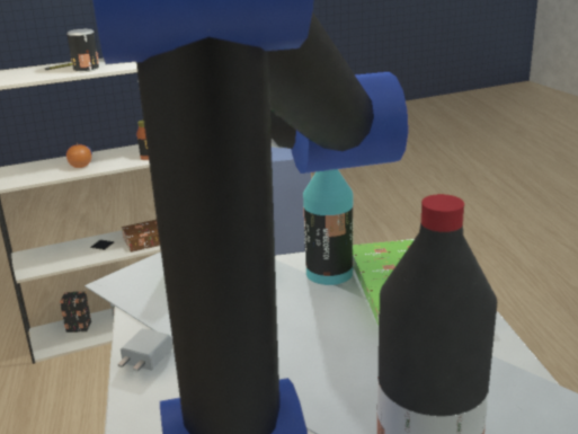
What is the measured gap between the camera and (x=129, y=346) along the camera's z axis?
0.848 m

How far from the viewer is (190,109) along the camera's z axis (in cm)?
35.1

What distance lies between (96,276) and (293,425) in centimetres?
234.9

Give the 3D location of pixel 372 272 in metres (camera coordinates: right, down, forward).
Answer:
(0.118, 0.078, 0.988)

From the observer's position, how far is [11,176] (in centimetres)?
207.7

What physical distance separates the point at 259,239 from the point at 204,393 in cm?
11.8

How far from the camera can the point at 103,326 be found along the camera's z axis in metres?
2.388

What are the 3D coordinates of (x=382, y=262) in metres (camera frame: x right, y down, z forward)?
(0.136, 0.065, 1.014)

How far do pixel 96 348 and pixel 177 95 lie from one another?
208.2 cm

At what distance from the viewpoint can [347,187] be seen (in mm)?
964

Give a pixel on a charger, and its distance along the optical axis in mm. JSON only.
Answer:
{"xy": [145, 350], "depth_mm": 841}

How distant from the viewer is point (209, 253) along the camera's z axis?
39.5 cm

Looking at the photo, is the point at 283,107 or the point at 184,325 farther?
the point at 283,107

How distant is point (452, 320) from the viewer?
49.1 centimetres

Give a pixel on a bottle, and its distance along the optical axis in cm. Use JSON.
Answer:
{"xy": [434, 353], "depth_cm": 50.1}

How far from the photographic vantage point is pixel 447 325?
49.1 cm

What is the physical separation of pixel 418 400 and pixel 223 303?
7.64 inches
